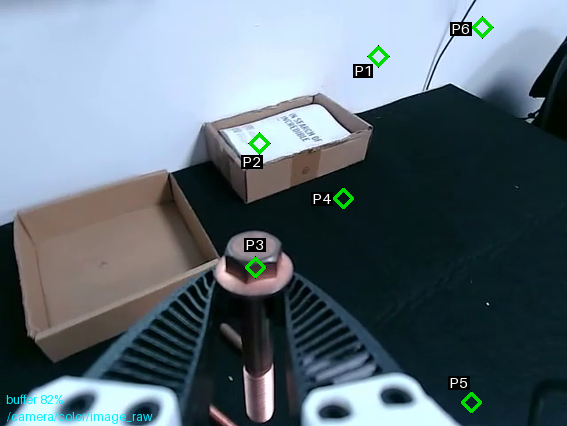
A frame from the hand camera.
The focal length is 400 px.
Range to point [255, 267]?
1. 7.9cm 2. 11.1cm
2.
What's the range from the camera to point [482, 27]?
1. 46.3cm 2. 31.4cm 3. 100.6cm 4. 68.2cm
4.
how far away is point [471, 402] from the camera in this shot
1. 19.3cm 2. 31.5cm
2.
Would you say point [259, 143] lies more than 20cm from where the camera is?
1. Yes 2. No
1.
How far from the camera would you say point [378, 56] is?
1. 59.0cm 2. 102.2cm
1.
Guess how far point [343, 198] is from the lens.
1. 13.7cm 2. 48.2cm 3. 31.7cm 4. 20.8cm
2.
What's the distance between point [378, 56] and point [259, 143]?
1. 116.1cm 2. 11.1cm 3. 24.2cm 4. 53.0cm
3.
